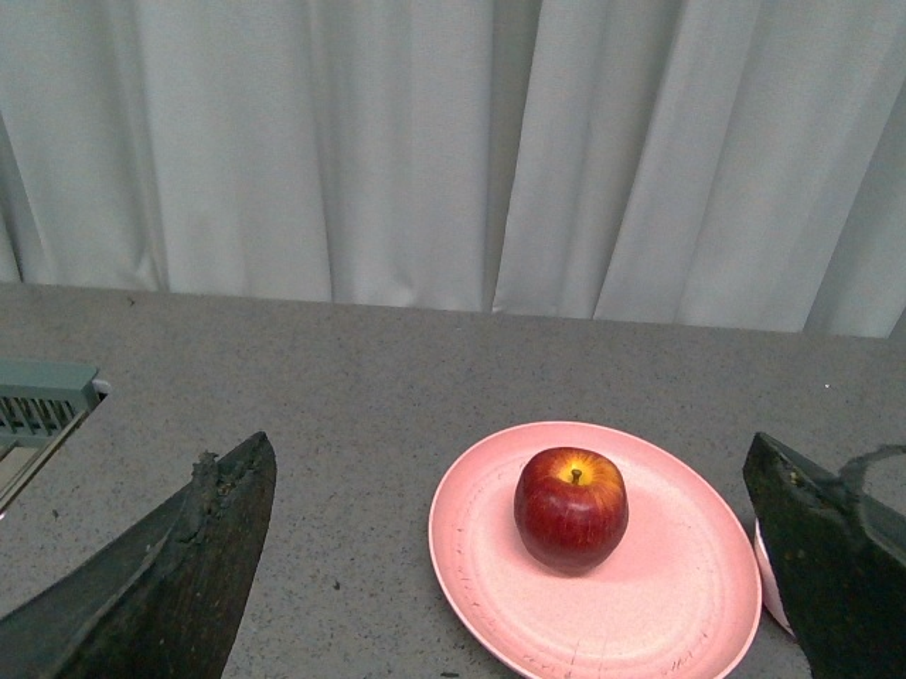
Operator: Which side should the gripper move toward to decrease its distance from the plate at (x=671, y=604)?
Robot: Right.
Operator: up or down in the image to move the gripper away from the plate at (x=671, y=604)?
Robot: Up.
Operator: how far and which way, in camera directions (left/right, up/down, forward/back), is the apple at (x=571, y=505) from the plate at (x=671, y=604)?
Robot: Left by 73 mm, up by 74 mm, back by 22 mm.
